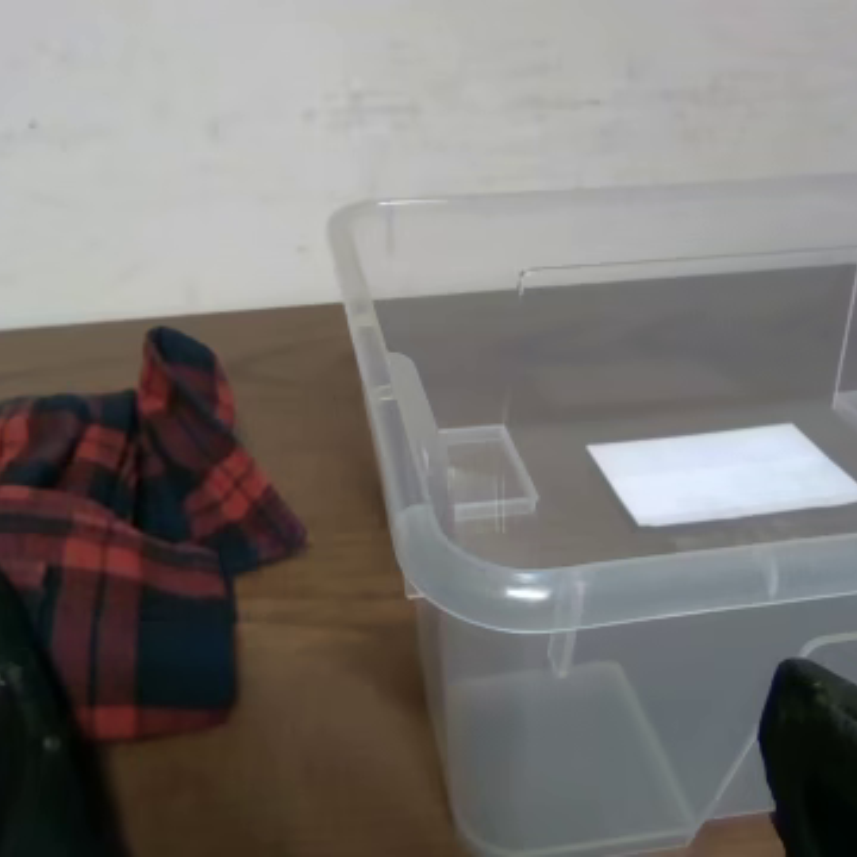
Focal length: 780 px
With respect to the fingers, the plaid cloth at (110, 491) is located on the left.
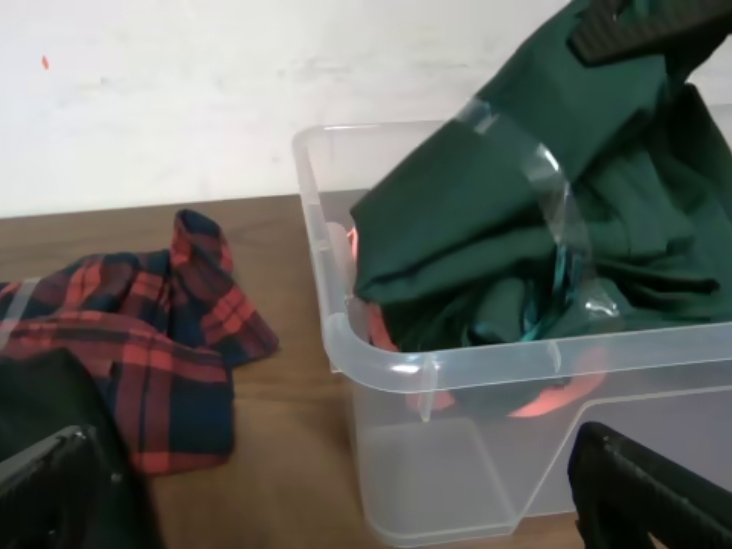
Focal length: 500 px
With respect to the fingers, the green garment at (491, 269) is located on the right.
